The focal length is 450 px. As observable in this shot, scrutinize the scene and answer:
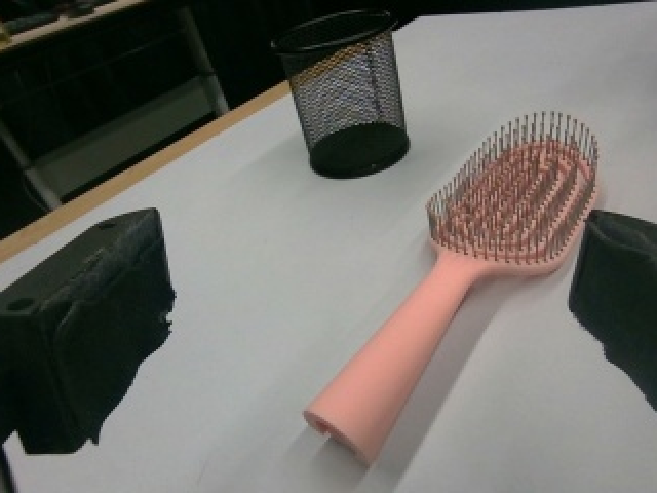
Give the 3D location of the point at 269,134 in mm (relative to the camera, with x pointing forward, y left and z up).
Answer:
(448, 58, 112)

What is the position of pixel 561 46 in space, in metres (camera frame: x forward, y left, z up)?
(0.454, -0.242, 0.208)

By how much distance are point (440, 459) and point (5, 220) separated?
172.3cm

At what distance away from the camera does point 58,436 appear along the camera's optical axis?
6.9cm

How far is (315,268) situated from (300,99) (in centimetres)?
13.0

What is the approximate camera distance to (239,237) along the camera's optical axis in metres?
0.314

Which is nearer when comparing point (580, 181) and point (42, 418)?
point (42, 418)

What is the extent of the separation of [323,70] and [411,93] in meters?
0.179

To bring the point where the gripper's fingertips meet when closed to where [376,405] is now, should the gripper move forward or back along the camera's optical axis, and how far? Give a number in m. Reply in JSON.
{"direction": "forward", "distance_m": 0.049}

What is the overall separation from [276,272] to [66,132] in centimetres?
164.6

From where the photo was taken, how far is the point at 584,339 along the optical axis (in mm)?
188

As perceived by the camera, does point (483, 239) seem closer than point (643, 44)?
Yes

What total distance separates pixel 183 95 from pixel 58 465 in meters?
1.817

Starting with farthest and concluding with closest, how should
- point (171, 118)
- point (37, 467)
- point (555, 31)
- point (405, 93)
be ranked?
point (171, 118) > point (555, 31) > point (405, 93) > point (37, 467)

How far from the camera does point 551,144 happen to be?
27.0cm

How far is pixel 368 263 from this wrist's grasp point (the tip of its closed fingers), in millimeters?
149

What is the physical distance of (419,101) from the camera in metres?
0.427

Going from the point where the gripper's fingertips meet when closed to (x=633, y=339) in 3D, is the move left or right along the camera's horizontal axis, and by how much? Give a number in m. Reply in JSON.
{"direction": "right", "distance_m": 0.037}

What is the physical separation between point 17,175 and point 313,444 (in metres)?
1.656

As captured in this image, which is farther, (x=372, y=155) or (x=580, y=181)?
(x=372, y=155)

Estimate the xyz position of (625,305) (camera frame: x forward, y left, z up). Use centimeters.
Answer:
(7.2, -4.9, -1.0)

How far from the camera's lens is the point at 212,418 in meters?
0.201

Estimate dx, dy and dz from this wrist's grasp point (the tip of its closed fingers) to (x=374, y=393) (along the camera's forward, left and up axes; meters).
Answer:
(0.051, -0.004, -0.052)

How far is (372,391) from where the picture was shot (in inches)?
6.39

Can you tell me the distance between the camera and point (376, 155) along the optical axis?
335 mm

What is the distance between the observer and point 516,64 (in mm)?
443

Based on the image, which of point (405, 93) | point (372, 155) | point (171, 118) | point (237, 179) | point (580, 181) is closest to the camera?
point (580, 181)
